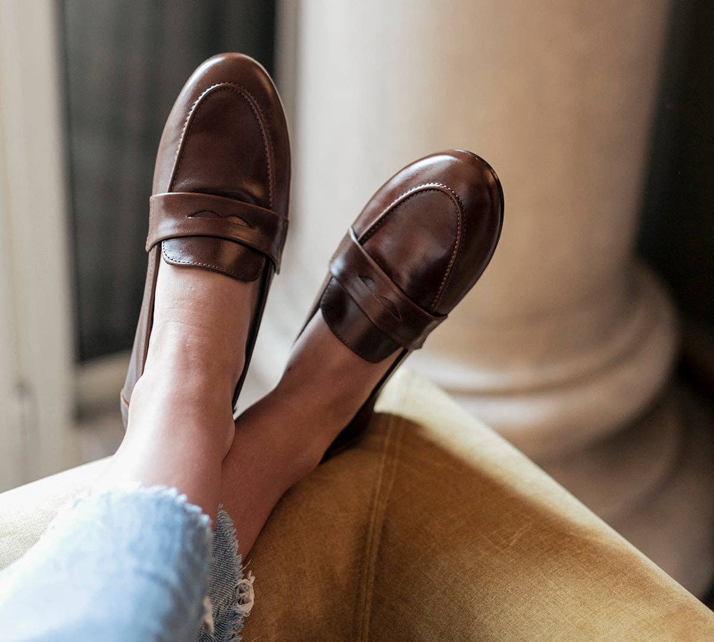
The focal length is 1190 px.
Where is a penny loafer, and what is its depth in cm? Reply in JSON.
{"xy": [218, 190], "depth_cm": 73.2}
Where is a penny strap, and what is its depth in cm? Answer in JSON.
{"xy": [216, 222], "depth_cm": 71.7}
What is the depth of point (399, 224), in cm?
71.6
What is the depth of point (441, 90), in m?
0.824
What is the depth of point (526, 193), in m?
0.849
